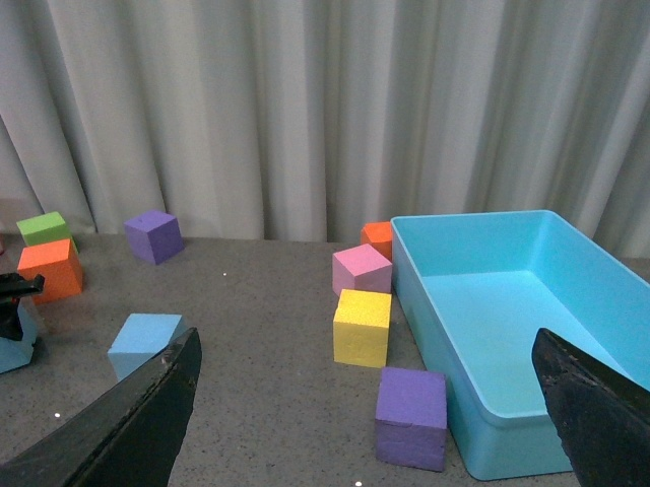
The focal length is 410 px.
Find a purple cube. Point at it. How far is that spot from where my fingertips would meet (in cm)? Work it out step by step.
Where the fingertips would meet: pixel (357, 339), depth ≈ 10.0 cm
Purple cube: pixel (411, 401), depth ≈ 34.9 cm
Forward = object depth - fingertip depth = 34.9 - 10.0 = 24.9 cm
Right of the fingertips ≈ 6.7 cm
Down from the fingertips ≈ 11.0 cm
Distance = √(forward² + right² + down²) = √(24.9² + 6.7² + 11.0²) = 28.0 cm
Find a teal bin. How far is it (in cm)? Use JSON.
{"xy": [481, 279], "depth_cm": 60.5}
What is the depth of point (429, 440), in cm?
33.6
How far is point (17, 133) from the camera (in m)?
0.625
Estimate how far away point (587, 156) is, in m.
0.650
